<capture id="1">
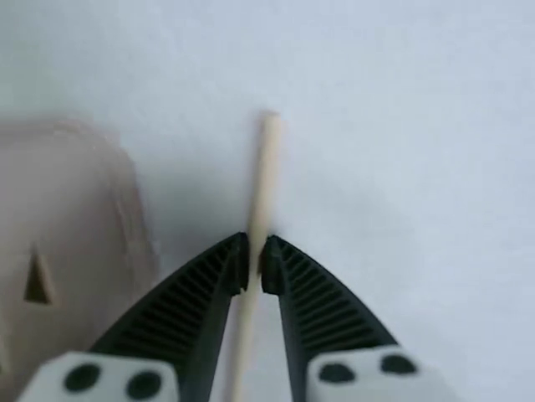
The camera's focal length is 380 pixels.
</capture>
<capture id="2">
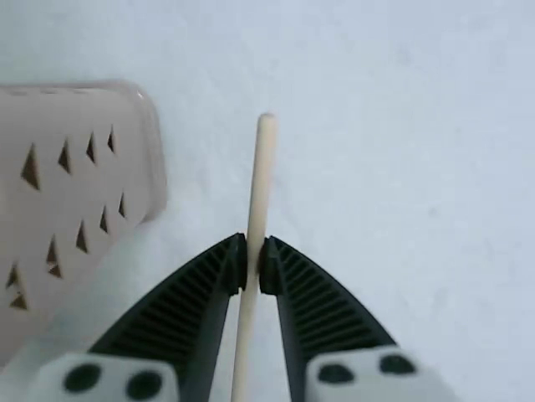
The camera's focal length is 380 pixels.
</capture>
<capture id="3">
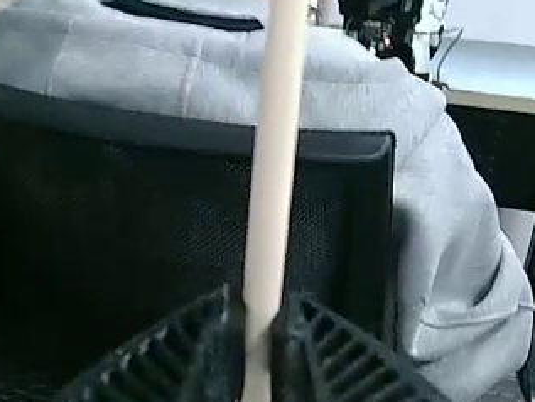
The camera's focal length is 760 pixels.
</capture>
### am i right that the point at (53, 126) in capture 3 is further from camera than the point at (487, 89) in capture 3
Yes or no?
No.

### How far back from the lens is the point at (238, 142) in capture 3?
549 mm.

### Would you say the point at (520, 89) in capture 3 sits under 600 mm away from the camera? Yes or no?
No.

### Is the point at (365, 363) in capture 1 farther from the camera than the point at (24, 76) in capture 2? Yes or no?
No.

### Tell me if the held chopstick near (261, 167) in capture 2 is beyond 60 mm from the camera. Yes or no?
Yes.

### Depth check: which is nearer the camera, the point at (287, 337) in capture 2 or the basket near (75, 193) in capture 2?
The point at (287, 337) in capture 2.

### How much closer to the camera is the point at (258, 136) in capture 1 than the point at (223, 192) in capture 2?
86 mm.

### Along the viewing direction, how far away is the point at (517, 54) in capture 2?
167 mm.

